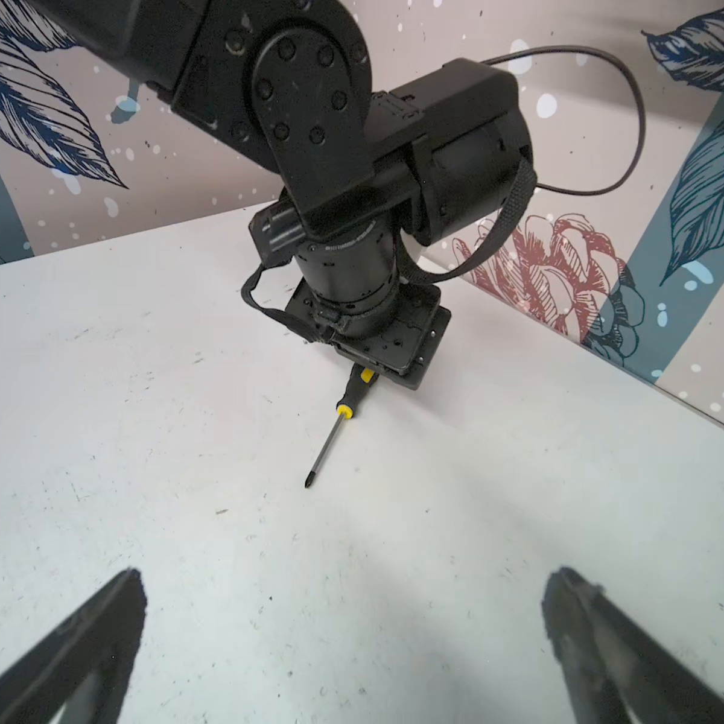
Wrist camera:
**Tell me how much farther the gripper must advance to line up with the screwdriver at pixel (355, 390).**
Still 25 cm.

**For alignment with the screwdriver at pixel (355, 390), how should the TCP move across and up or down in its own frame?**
Move 1 cm right and 10 cm down.

